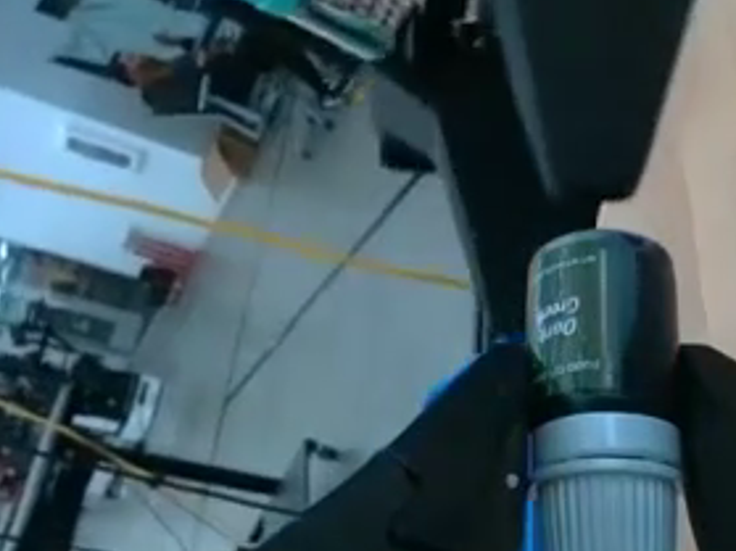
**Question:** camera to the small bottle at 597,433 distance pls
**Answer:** 0.09 meters

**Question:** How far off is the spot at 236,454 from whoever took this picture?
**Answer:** 4.54 meters

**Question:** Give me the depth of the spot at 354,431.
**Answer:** 3.16 meters

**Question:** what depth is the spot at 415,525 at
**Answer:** 0.06 meters

